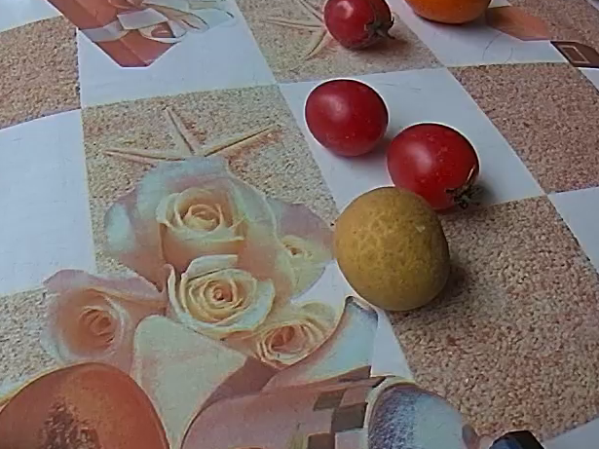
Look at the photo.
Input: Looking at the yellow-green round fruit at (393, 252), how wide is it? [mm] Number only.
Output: 24
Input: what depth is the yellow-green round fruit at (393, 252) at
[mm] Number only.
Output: 122
